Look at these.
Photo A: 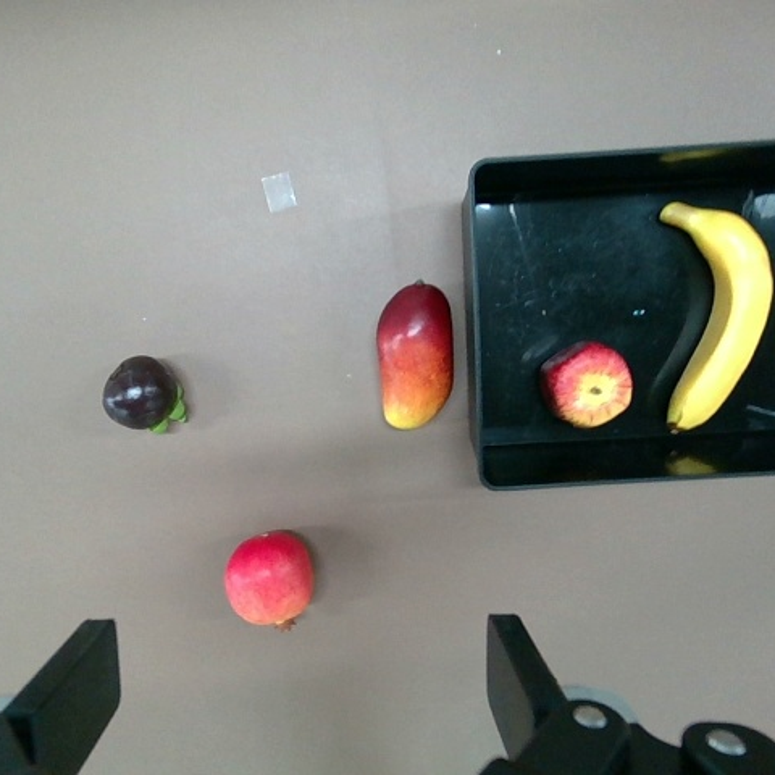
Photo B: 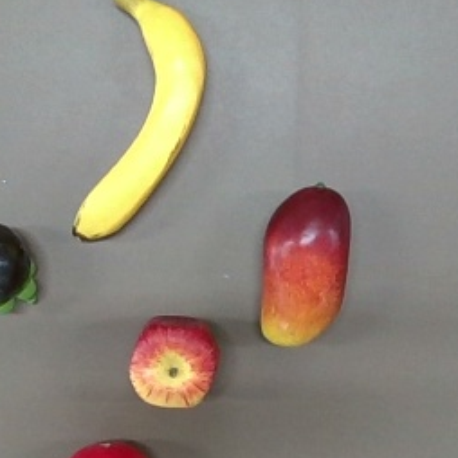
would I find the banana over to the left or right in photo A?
right
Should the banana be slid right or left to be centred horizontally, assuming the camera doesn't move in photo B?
right
